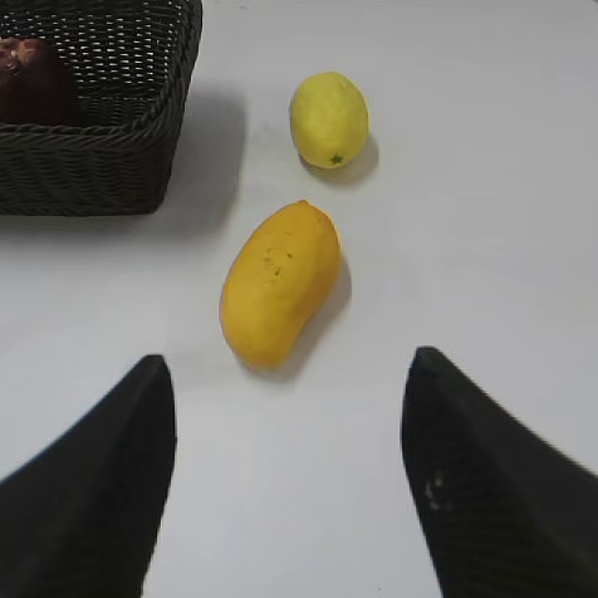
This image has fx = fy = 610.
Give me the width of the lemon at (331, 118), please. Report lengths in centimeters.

5.8cm

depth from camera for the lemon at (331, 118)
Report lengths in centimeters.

44.7cm

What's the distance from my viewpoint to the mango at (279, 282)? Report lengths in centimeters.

36.3cm

